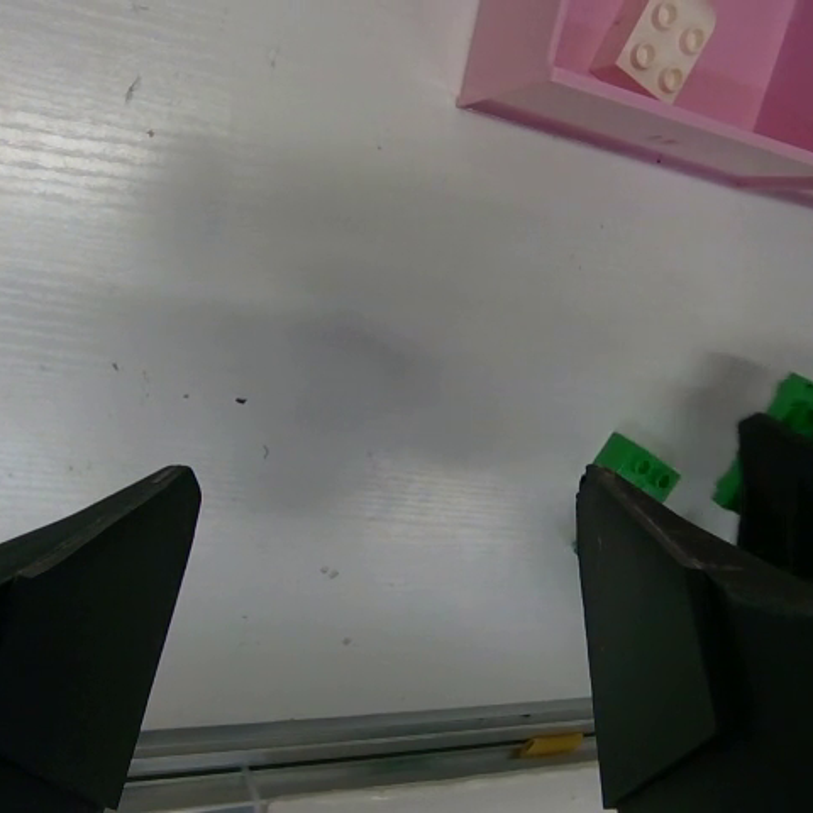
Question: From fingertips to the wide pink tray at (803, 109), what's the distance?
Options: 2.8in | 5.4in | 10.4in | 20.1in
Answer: 10.4in

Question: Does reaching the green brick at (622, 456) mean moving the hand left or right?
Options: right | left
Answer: right

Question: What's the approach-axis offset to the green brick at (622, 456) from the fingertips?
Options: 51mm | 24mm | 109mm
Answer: 109mm

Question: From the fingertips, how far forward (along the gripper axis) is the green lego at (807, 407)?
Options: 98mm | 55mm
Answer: 98mm

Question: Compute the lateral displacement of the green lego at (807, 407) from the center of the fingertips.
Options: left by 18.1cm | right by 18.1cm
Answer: right by 18.1cm

